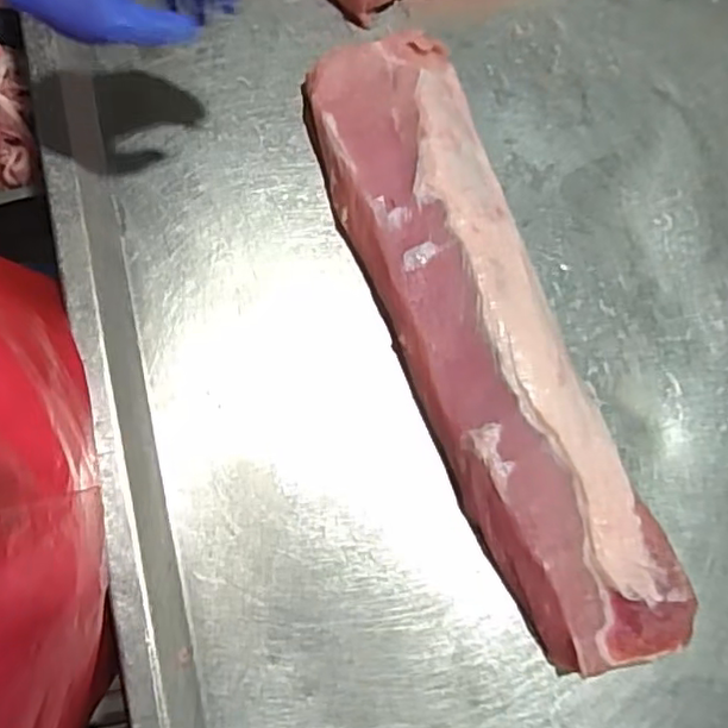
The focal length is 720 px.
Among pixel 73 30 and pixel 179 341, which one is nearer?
pixel 73 30

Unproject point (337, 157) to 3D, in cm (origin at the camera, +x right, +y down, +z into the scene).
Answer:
(-2.5, -17.2, 59.1)

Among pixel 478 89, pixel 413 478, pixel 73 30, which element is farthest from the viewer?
pixel 478 89

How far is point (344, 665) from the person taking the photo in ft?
1.829

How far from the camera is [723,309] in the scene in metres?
0.657

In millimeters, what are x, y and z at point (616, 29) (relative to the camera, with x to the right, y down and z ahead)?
(231, -316, 700)

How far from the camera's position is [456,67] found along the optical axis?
65.5 cm

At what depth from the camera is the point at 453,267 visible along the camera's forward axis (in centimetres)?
56.9

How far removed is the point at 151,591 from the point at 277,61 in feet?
1.527

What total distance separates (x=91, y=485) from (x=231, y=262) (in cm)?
24.5

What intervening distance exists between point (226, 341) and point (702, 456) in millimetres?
393

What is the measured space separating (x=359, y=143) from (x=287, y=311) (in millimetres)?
151

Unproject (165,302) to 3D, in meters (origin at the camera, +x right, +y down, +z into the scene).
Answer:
(-0.166, -0.051, 0.578)

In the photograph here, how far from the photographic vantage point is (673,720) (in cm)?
58.5

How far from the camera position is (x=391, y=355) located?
614 millimetres

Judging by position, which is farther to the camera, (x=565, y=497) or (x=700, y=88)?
(x=700, y=88)

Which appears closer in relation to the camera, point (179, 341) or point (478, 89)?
point (179, 341)

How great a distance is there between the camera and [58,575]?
1.143 ft

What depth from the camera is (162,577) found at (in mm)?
534

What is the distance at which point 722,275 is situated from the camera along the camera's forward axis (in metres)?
0.662

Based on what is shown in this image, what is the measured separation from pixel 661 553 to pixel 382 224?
0.316 meters

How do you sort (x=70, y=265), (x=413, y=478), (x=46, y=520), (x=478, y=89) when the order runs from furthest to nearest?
(x=478, y=89), (x=413, y=478), (x=70, y=265), (x=46, y=520)

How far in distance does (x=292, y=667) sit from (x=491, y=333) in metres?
0.290
